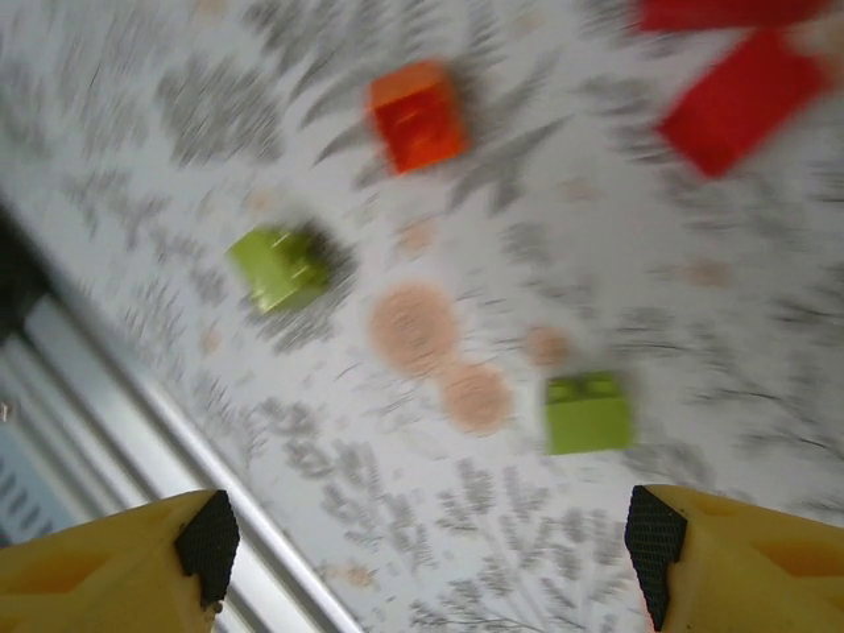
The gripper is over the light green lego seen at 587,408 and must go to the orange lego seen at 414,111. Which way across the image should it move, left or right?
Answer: Left.
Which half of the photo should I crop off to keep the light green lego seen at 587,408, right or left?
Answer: Left.
